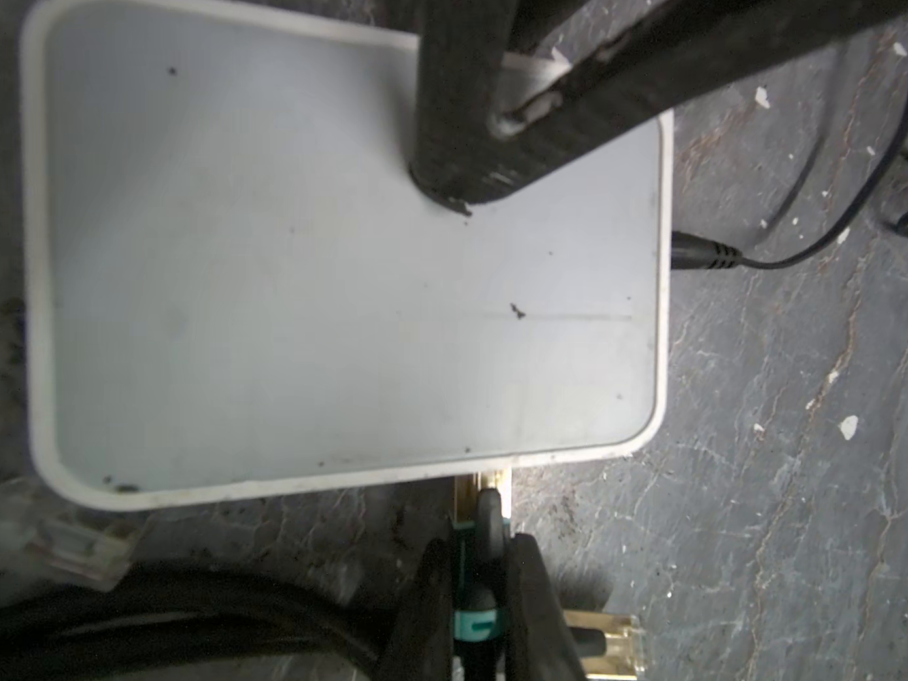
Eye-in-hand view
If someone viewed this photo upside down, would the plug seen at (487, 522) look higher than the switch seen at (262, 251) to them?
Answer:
Yes.
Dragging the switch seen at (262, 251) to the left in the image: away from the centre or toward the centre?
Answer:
Away from the centre.
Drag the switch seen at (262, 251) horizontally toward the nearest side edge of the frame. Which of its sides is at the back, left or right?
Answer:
Right.
